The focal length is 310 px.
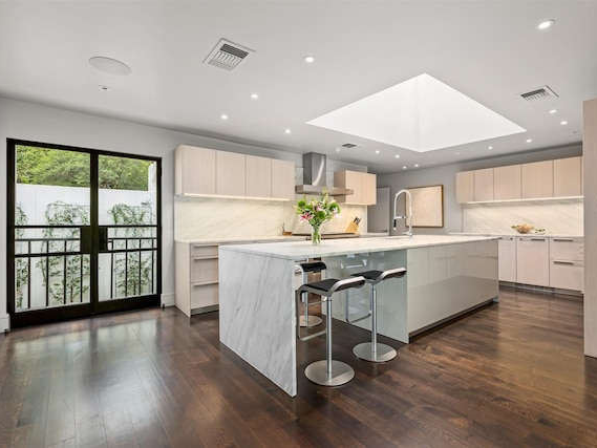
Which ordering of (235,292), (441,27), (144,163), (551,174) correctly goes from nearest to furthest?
1. (441,27)
2. (235,292)
3. (144,163)
4. (551,174)

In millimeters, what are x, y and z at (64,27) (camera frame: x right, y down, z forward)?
(-1611, -1352, 2138)

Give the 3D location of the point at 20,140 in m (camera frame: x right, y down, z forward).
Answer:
(-3.13, -0.95, 3.50)

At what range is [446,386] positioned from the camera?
2134 mm

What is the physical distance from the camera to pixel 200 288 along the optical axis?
13.1ft

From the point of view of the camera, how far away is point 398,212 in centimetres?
810

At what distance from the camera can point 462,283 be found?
144 inches

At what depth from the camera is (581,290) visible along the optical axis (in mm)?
4670

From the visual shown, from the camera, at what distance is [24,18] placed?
6.71 feet

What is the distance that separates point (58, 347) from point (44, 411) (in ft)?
4.02

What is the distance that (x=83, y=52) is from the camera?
2.44m

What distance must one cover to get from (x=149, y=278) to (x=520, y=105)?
5.22m

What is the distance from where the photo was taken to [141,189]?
434cm

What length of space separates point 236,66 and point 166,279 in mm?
3056

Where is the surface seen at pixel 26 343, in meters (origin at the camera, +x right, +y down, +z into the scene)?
(-2.63, 1.16, 3.01)

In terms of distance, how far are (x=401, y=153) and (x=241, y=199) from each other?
127 inches

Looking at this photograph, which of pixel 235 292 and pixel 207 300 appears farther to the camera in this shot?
pixel 207 300

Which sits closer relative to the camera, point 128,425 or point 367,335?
point 128,425

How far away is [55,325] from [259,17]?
390cm

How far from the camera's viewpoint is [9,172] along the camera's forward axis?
3.47m

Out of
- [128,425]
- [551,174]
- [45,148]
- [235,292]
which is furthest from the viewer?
[551,174]

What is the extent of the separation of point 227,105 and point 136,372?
2.81 metres
